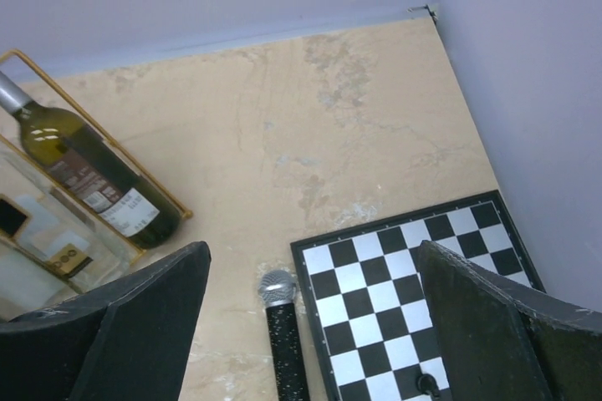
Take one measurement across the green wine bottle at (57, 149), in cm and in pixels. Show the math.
Actual size: about 7.2 cm
Edges: (42, 167), (83, 120)
Size in the image = sqrt((83 - 42)^2 + (167 - 120)^2) = 62 px
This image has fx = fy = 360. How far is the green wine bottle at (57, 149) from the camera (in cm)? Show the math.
Distance = focal length * actual size / size in the image = 360 * 7.2 / 62 = 41.8 cm
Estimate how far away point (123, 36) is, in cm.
64.2
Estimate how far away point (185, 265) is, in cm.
12.0
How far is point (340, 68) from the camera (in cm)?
64.7
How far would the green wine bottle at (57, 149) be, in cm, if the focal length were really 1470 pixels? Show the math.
Distance = focal length * actual size / size in the image = 1470 * 7.2 / 62 = 170.7 cm
